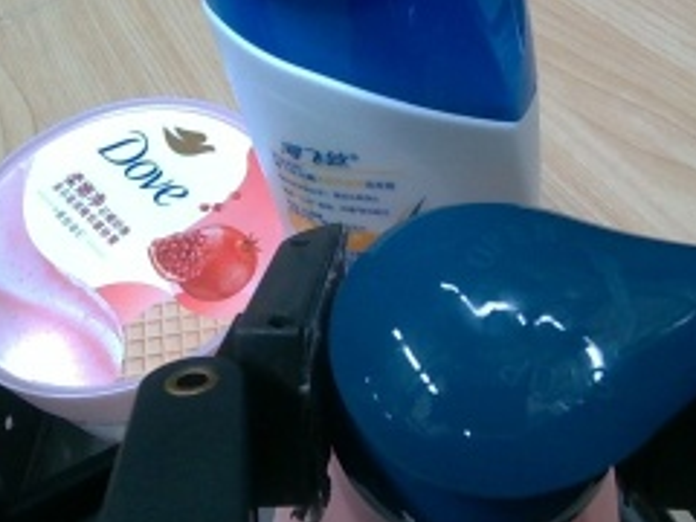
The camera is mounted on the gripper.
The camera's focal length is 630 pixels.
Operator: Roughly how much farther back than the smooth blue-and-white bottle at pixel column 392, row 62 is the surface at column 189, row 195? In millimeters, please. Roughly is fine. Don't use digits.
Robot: eighty-seven millimetres
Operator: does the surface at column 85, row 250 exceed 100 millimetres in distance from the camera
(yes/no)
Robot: yes
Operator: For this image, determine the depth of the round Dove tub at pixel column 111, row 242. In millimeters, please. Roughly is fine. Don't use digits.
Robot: one hundred seventy-two millimetres
